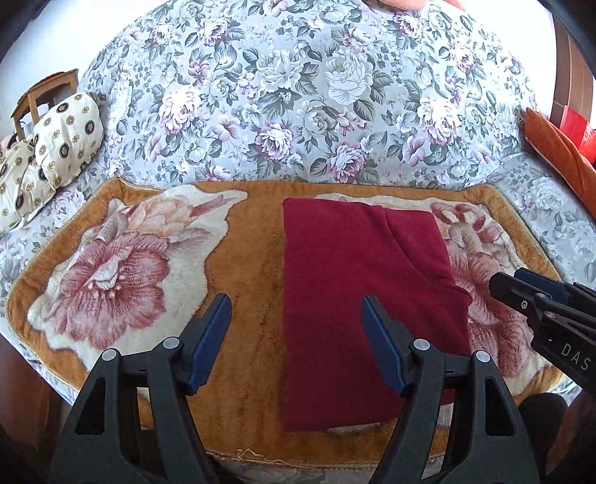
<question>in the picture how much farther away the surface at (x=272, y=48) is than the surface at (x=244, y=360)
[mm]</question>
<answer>roughly 160 millimetres</answer>
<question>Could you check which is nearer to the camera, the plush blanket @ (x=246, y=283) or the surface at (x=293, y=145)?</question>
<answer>the plush blanket @ (x=246, y=283)</answer>
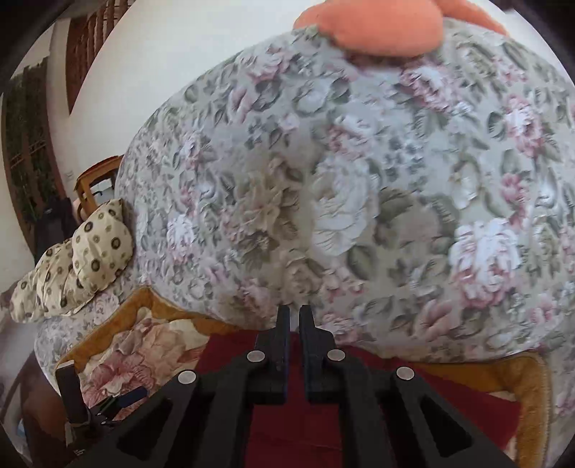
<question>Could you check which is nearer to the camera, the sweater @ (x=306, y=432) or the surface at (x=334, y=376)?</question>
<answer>the surface at (x=334, y=376)</answer>
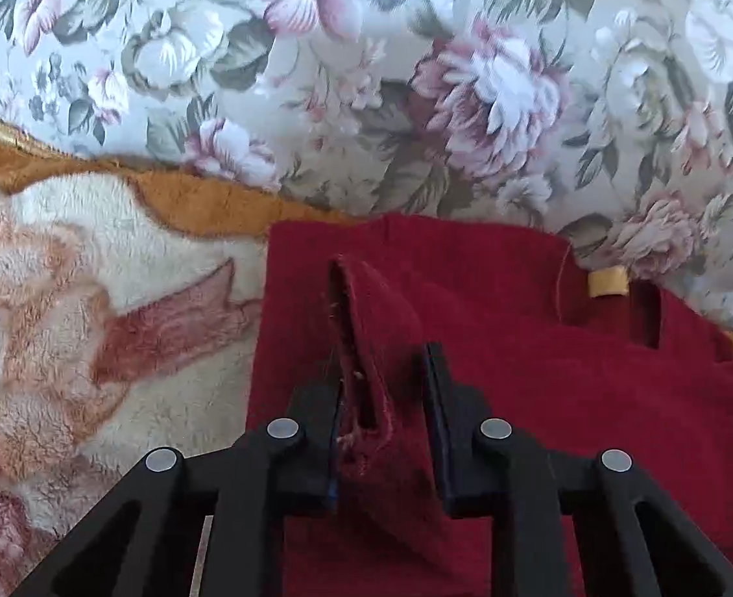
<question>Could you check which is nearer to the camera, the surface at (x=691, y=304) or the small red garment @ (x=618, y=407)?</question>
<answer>the small red garment @ (x=618, y=407)</answer>
